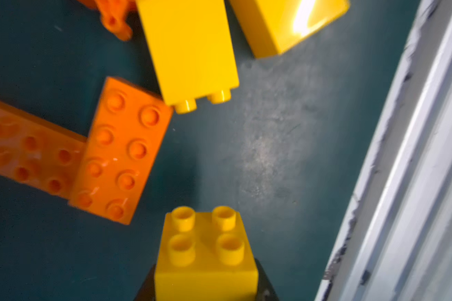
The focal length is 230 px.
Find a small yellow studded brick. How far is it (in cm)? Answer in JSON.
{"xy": [205, 247], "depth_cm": 7.8}
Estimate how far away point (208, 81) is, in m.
0.096
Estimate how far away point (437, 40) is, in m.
0.129
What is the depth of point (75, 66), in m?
0.117
